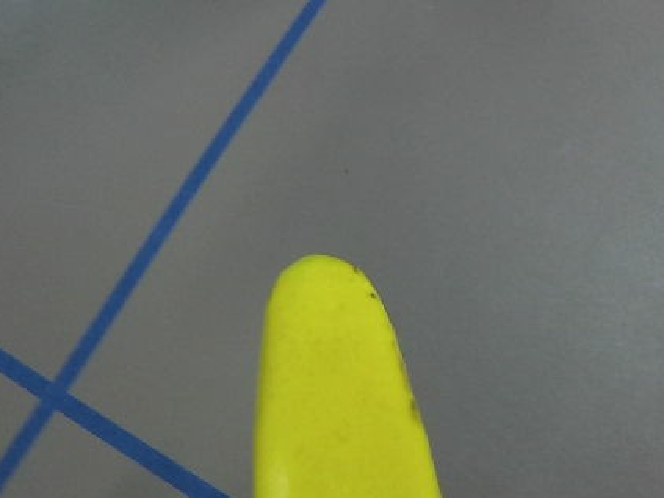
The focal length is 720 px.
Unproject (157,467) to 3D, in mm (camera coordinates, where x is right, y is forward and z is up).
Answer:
(-86, 355, -107)

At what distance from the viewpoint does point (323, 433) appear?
0.476ft

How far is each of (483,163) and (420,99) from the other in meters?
0.054

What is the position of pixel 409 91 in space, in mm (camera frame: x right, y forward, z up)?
(46, 429, 94)

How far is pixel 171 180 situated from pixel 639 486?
11.25 inches

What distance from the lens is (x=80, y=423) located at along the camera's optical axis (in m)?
0.363

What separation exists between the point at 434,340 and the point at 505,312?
1.56 inches

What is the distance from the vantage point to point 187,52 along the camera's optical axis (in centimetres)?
44.3

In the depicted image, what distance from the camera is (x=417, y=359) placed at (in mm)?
372

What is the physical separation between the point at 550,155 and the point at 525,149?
0.046ft

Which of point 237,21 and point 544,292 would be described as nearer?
point 544,292

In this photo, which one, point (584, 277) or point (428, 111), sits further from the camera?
point (428, 111)

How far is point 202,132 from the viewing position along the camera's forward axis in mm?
423

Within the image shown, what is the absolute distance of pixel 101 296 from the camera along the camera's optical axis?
38.7 cm

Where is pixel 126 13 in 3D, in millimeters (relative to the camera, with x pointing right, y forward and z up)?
(-133, 456, 153)

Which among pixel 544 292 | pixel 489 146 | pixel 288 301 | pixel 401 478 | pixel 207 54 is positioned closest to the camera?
pixel 401 478

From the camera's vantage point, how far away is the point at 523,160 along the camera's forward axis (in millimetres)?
411

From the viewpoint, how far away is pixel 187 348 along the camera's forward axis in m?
0.376

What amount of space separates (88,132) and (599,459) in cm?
32.8

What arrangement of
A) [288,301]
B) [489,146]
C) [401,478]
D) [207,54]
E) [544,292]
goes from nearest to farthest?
[401,478], [288,301], [544,292], [489,146], [207,54]

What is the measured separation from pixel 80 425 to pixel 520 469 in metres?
0.217

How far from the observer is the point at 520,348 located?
37.3cm

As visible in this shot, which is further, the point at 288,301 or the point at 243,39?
the point at 243,39
